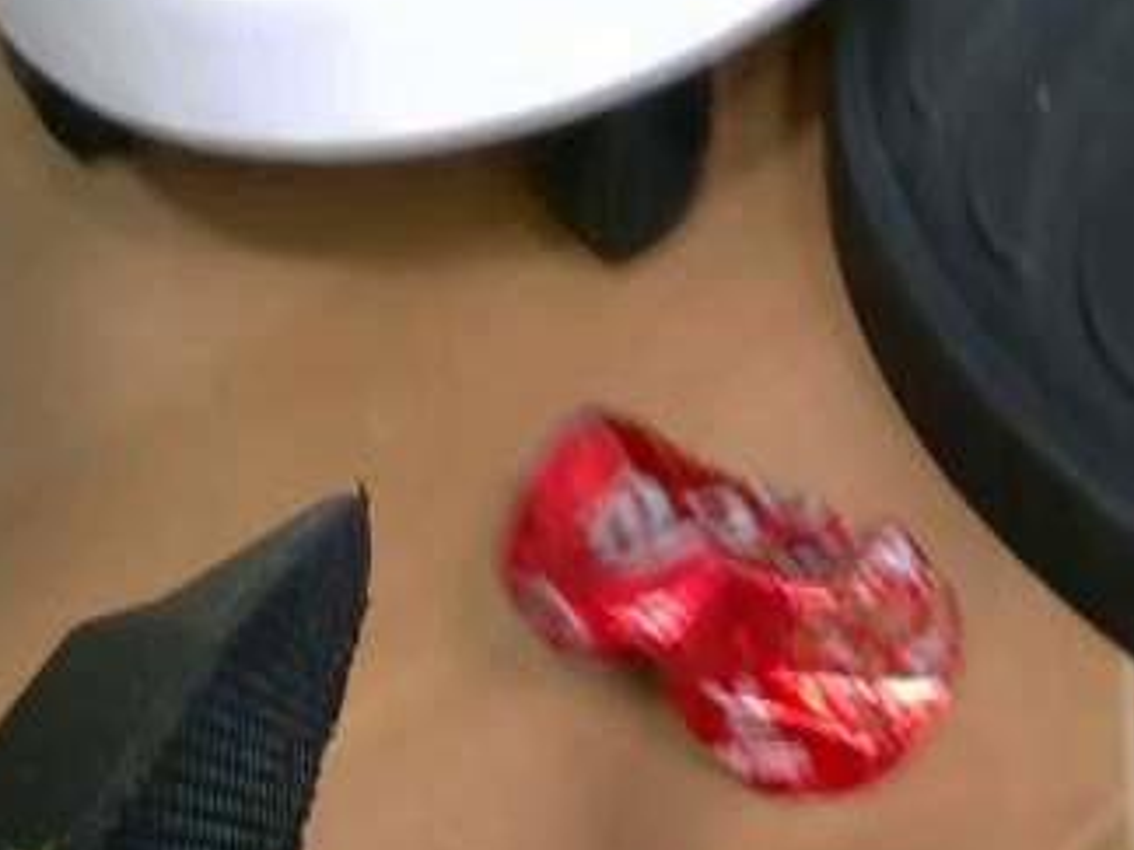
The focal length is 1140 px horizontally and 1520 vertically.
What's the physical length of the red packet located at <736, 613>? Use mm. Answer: It comes to about 117 millimetres.
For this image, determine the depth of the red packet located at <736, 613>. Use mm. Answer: Roughly 273 millimetres.
